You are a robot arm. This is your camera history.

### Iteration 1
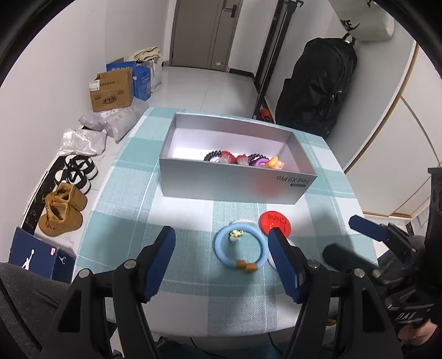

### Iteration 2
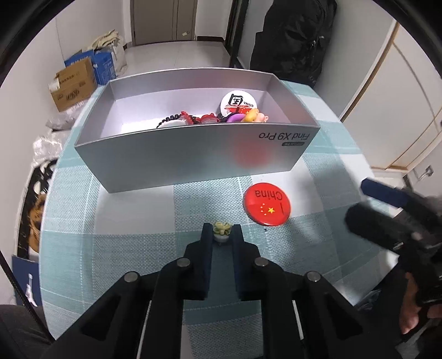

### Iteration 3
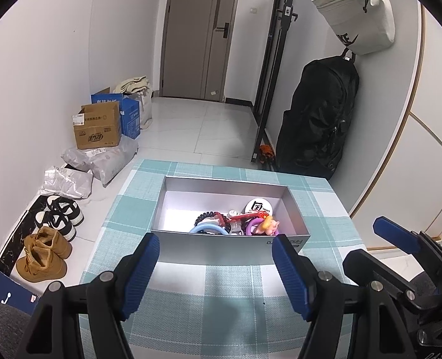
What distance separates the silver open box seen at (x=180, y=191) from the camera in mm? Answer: About 272 millimetres
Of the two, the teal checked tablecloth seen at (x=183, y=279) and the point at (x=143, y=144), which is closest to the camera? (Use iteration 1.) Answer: The teal checked tablecloth seen at (x=183, y=279)
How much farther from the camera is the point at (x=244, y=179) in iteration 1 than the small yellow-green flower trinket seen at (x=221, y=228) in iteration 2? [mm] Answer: 60 millimetres
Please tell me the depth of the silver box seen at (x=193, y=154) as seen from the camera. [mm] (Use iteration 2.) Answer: About 114 millimetres
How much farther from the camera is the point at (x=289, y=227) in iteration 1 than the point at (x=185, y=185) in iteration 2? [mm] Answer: 54 millimetres
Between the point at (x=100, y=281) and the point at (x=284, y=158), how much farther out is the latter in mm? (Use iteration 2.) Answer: About 50 millimetres
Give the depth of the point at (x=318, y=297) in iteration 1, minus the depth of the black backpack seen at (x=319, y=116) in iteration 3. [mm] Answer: -425 millimetres
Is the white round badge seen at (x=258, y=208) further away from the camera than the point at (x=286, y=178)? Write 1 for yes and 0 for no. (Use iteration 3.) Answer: 0
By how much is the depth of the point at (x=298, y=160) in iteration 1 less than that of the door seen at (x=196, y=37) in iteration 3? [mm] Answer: 1654 millimetres
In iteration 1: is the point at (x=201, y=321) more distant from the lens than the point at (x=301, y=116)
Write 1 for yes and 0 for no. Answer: 0
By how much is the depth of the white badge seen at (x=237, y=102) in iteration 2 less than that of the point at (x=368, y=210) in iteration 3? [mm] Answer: 307 millimetres
